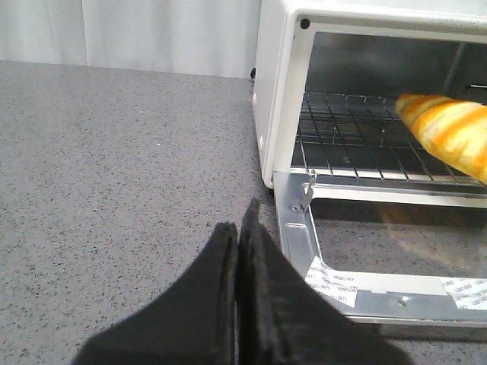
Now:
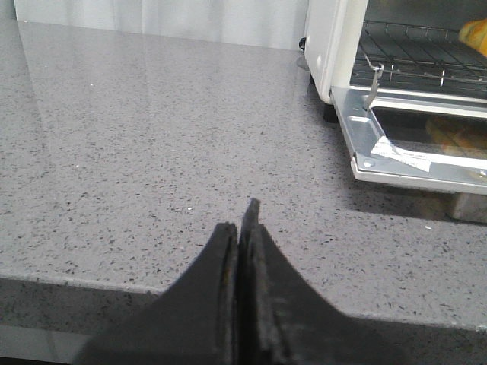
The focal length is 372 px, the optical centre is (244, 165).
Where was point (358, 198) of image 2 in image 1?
hidden
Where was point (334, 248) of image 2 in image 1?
out of view
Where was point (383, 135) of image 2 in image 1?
[316, 253]
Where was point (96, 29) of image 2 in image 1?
[37, 62]
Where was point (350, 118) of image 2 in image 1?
[287, 225]
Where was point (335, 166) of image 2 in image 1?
hidden
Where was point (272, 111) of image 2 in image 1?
[219, 186]
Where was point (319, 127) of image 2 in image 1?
[265, 207]
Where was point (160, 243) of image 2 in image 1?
out of view
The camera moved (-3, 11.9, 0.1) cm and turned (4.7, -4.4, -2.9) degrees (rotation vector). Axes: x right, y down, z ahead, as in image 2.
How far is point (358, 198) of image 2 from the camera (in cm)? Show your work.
Match in image 1: hidden, so can't triangulate
Estimated depth: about 27.4 cm
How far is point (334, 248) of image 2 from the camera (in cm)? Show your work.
Match in image 1: out of view, so can't triangulate
Estimated depth: about 22.4 cm
